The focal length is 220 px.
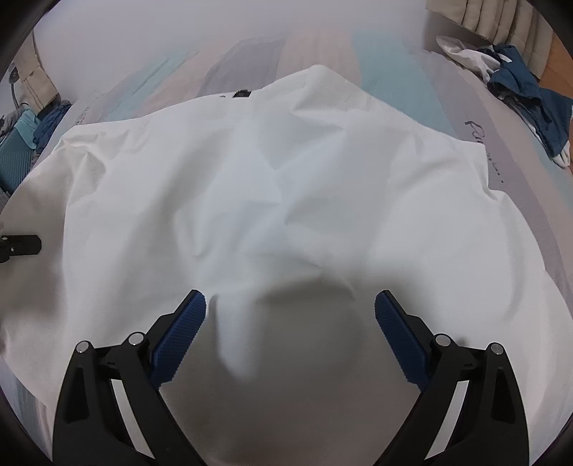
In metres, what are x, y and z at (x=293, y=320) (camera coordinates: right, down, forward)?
(0.002, 0.050, 0.124)

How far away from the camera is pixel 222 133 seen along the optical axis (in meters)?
0.170

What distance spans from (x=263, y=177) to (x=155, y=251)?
94 mm

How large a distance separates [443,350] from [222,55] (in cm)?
62.7

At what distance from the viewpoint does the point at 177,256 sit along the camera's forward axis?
14.1 cm

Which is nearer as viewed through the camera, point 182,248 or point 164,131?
point 182,248

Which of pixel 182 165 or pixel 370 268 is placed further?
pixel 182 165

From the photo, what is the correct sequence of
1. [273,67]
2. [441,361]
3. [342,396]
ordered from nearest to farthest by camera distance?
1. [441,361]
2. [342,396]
3. [273,67]

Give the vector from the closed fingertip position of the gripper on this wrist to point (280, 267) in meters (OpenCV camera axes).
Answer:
(-0.007, -0.017, 0.004)

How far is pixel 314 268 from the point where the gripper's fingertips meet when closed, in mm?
21

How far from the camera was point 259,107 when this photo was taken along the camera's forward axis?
0.166m

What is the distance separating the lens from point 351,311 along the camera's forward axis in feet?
0.407

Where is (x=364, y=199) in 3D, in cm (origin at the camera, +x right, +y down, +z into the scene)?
(4.8, -2.3, 14.0)

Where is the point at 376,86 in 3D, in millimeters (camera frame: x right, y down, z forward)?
(141, -242, 289)

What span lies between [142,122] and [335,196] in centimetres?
23.6

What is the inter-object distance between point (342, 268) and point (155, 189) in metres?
0.153

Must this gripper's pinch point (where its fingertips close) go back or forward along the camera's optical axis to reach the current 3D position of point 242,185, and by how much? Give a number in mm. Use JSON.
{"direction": "forward", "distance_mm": 24}

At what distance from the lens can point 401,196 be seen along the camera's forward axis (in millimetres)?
145

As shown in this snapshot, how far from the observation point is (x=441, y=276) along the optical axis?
128 mm

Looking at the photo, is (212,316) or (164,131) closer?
(212,316)

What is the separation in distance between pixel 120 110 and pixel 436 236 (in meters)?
0.626

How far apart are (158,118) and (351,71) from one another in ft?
1.065

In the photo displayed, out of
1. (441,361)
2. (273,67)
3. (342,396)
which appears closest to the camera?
(441,361)

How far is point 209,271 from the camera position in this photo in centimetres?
13.6

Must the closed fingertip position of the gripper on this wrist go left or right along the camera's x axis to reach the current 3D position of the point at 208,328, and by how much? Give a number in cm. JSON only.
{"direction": "left", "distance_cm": 5.1}

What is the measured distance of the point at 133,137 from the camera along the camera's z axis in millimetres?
190

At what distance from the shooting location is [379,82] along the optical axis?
29.5 centimetres
